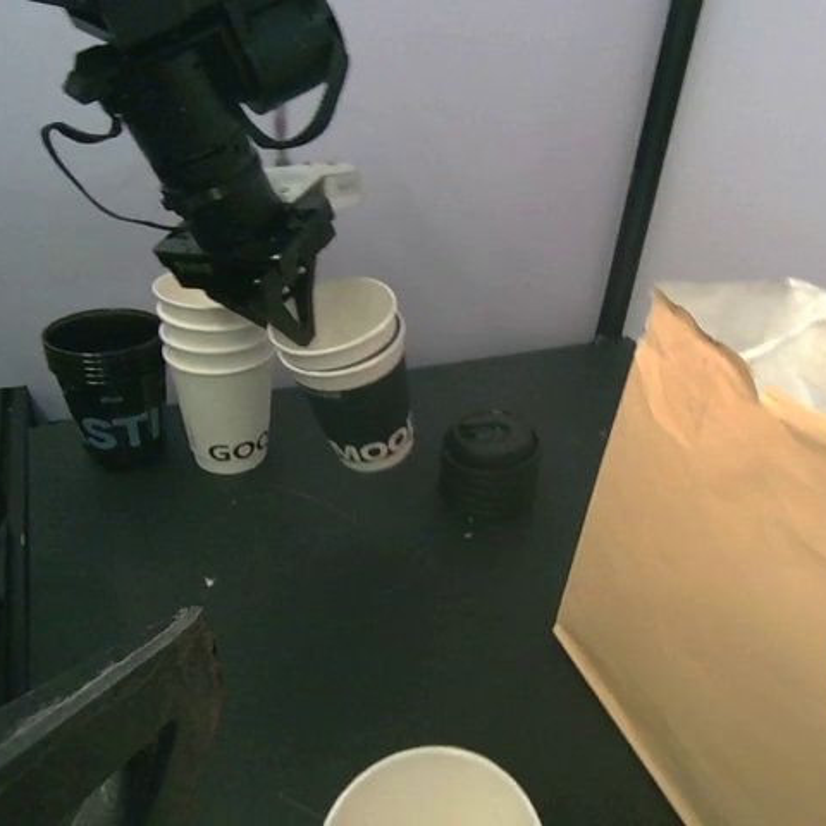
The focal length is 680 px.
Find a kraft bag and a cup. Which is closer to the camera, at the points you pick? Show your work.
Kraft bag: pixel (809, 472), depth ≈ 26.6 cm
Cup: pixel (105, 360), depth ≈ 51.3 cm
Comparison: 26.6 < 51.3
Closer: kraft bag
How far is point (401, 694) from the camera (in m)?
0.431
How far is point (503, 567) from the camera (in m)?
0.540
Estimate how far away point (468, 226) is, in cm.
82.0
